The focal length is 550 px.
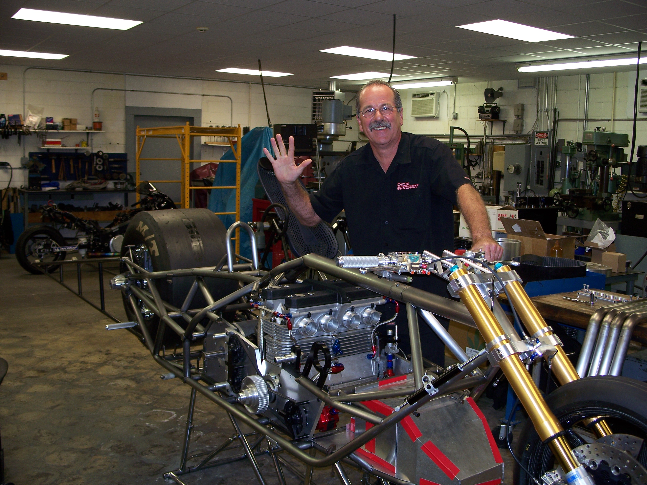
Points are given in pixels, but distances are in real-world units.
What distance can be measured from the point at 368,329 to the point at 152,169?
958 cm

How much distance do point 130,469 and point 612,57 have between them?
25.2 feet

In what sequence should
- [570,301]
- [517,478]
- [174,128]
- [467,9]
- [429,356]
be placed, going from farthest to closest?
[174,128]
[467,9]
[570,301]
[429,356]
[517,478]

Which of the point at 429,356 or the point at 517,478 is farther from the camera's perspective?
the point at 429,356

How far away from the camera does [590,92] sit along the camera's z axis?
8.77 metres

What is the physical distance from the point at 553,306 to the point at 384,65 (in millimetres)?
7145

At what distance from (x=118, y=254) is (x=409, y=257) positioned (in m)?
3.95

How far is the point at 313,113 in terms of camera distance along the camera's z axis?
7.21 m

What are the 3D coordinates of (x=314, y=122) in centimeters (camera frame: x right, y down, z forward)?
(-12, -155, 711)

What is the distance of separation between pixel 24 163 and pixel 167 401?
711cm

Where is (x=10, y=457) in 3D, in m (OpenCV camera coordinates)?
(-1.62, 1.11, 2.85)

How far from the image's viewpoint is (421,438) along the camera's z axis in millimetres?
1522

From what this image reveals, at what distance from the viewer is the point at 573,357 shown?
9.92ft

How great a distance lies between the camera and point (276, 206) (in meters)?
2.73

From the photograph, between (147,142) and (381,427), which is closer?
(381,427)

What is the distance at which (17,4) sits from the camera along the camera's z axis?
5375 mm

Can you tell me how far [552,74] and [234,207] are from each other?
5690mm

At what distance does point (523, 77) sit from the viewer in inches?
378

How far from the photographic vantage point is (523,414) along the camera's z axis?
3178 millimetres

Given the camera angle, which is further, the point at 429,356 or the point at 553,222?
the point at 553,222

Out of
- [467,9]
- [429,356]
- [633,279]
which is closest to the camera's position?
[429,356]

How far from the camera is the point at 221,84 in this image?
11227 millimetres

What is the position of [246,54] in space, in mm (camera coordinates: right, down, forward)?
(-1141, -2801, 8211)
